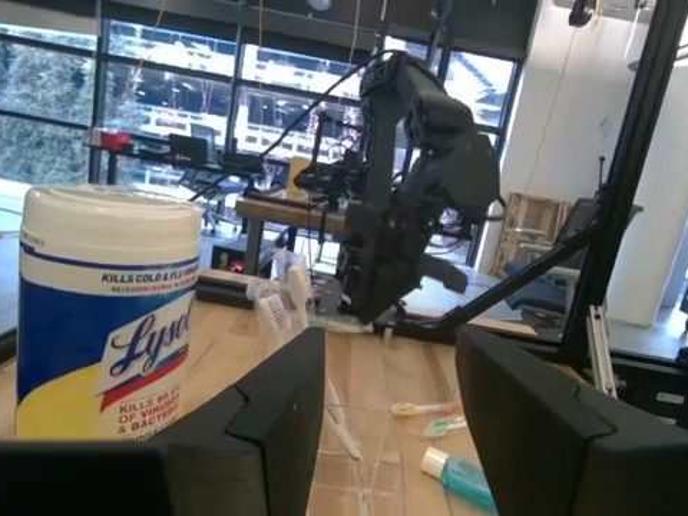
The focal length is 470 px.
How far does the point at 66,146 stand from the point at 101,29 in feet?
3.882

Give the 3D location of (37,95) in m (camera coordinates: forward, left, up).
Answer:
(4.598, 3.004, 1.598)

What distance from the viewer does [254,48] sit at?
4436mm

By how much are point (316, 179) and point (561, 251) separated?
5.008 ft

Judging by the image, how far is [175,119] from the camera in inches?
180.45

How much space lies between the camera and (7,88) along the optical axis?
4.591 m

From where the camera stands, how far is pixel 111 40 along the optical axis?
14.737ft

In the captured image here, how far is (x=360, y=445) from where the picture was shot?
45.1 cm

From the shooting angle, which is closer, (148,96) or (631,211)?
(631,211)

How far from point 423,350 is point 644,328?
163.78 inches

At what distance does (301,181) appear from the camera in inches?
84.25

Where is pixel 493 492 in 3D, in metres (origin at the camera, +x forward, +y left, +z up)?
(0.085, -0.028, -0.044)

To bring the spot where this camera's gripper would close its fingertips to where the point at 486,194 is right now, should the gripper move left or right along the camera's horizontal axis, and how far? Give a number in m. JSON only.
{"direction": "right", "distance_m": 0.132}

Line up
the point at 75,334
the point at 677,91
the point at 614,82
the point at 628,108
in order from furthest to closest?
the point at 614,82 > the point at 677,91 > the point at 628,108 > the point at 75,334

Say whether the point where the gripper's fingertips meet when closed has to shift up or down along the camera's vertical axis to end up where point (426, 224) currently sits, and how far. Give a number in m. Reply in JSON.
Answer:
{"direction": "up", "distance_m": 0.057}

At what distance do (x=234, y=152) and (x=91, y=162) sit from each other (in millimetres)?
1519

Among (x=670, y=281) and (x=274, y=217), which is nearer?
(x=274, y=217)

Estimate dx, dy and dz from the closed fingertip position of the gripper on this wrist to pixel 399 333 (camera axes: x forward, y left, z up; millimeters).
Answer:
(651, -79, -104)

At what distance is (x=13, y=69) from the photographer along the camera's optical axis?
456.1cm

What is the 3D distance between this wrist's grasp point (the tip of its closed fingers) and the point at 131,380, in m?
0.246

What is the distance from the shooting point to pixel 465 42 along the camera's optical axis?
448.0cm

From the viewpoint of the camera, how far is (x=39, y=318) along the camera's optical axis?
28.0 cm

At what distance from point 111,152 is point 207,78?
116.7 centimetres

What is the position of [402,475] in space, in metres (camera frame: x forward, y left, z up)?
(0.415, -0.053, -0.197)

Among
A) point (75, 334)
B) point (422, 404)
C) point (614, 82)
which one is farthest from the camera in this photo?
point (614, 82)

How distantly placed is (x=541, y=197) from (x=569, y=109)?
2.873ft

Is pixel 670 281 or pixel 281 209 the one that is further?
pixel 670 281
